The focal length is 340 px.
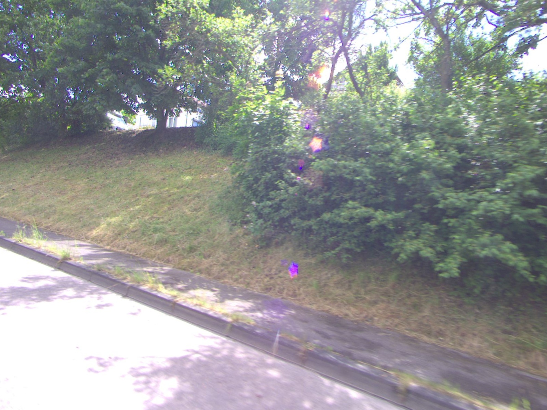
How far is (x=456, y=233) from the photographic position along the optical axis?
4.86 metres

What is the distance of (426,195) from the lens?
5041 mm

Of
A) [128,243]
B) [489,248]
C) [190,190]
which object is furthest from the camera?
[190,190]

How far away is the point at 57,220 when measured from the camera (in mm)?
10217

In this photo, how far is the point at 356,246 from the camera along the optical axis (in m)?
5.63

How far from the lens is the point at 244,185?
7.91 metres

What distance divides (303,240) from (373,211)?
1.60 meters

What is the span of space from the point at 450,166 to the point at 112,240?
7525 millimetres

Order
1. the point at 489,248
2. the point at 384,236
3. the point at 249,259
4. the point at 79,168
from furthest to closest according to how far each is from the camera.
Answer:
the point at 79,168
the point at 249,259
the point at 384,236
the point at 489,248

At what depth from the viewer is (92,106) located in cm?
1619

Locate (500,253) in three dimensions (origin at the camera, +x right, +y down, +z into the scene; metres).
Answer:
(2.64, 0.54, 3.77)

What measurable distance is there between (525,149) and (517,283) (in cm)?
186

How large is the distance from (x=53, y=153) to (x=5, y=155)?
5191mm

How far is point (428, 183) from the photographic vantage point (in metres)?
4.69

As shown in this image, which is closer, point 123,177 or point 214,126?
point 123,177

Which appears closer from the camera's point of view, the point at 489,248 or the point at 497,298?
the point at 489,248

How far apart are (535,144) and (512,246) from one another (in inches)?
49.6

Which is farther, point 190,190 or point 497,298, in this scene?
point 190,190

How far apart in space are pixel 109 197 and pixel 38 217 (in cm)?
202

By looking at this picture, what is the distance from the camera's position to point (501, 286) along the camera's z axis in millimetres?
4399

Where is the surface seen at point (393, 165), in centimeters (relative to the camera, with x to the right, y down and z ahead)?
(169, -53, 466)

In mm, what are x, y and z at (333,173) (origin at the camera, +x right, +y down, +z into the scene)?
(1074, -545, 5958)

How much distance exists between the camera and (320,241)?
6086mm
